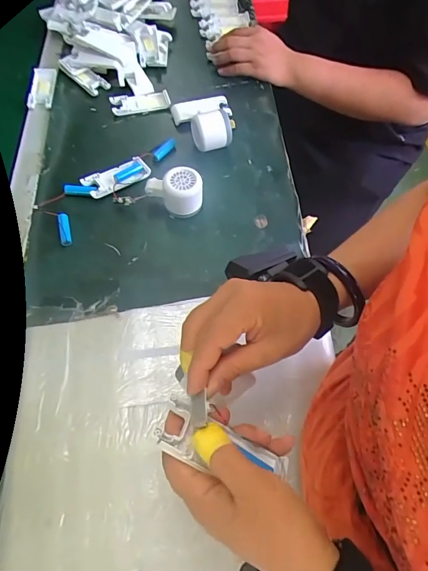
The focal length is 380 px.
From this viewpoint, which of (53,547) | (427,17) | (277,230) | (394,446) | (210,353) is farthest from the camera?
(427,17)

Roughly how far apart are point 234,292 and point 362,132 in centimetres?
76.4

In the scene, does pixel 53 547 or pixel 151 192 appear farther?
pixel 151 192

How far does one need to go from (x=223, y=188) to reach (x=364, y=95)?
404mm

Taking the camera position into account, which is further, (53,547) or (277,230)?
(277,230)

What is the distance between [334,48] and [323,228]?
1.231ft

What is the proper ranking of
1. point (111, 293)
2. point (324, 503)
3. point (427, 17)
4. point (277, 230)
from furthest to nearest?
point (427, 17)
point (277, 230)
point (111, 293)
point (324, 503)

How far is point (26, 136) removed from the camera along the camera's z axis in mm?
631

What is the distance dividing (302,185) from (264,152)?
0.863 ft

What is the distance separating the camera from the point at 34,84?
684mm

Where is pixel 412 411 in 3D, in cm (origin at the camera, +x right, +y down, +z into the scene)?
(10.5, 6.6, 20.1)

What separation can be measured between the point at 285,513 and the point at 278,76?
2.433ft

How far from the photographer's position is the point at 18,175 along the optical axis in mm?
606

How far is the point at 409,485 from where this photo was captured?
192 mm

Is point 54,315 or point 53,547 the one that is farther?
point 54,315

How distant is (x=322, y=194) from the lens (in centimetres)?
89.7

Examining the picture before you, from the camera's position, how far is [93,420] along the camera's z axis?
0.43 meters

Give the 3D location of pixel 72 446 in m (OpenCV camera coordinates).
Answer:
(-0.153, 0.174, 0.411)

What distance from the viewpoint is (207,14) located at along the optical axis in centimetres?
82.7

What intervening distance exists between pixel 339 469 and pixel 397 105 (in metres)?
0.72

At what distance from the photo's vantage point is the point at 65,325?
48.0 centimetres

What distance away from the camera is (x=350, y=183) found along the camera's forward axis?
0.91 meters

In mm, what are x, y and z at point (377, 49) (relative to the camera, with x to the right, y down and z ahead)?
(309, -444, 715)
